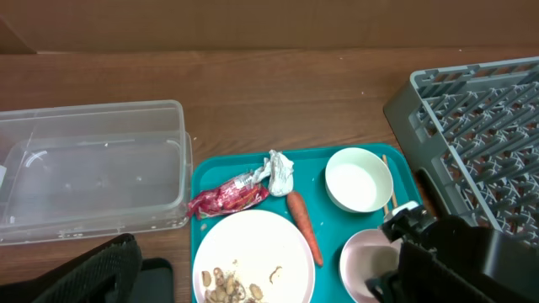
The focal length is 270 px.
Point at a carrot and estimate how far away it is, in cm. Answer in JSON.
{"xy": [295, 200], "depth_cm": 46.8}
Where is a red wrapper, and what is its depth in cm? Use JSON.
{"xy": [238, 194], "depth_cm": 47.2}
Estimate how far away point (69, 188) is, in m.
0.474
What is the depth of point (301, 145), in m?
0.552
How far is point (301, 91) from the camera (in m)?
0.617
